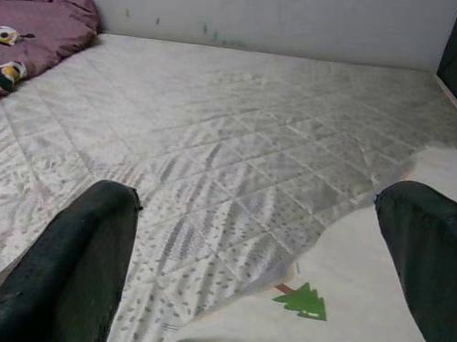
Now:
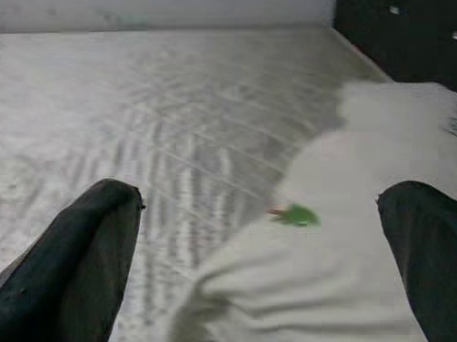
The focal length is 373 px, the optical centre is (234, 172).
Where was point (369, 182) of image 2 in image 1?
hidden
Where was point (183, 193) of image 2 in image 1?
[214, 228]
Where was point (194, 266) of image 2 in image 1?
[196, 313]
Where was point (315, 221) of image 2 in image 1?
[323, 314]
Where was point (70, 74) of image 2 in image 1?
[153, 82]
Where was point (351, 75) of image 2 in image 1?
[443, 133]
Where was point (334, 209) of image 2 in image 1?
[350, 306]
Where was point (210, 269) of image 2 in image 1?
[192, 336]
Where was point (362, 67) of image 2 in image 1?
out of view
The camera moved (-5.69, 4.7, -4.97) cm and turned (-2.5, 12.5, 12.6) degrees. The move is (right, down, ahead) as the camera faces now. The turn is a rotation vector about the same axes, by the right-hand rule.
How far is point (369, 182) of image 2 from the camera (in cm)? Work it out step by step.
In image 1: hidden, so can't triangulate
Depth by eye ≈ 41.8 cm
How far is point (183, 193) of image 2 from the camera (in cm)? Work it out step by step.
In image 1: (214, 228)
Lens distortion: small
Corrected for the turn = (214, 228) rotated by (2.5, -12.5, -12.6) degrees = (143, 225)
Parallax in x = 143 - 183 = -40 px
Pixels from centre = 143 - 234 = -91 px
Depth = (focal length · move right - pixels from centre · move ahead) / parallax = (373 · (-5.69) - (-91) · (-4.97)) / (-40) = (-2122.37 - 452.27) / (-40) = -2574.64 / (-40) = 64.4 cm
